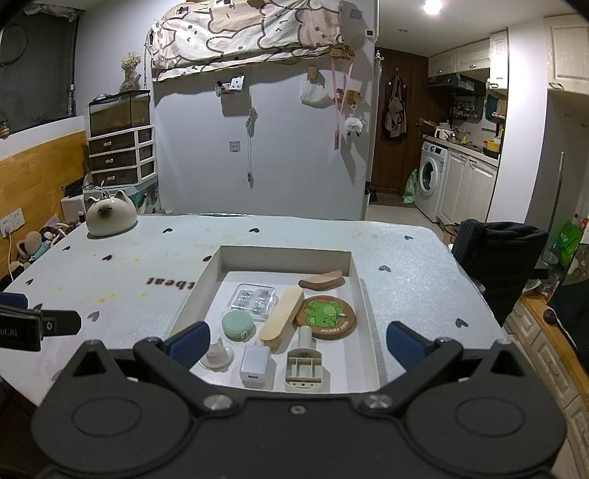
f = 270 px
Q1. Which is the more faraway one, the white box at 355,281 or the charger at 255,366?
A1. Looks like the white box.

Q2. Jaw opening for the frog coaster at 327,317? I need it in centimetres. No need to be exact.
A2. My estimate is 10 centimetres.

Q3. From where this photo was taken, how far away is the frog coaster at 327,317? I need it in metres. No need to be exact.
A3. Depth: 0.43 metres.

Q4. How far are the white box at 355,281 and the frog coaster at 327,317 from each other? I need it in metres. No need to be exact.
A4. About 0.09 metres apart.

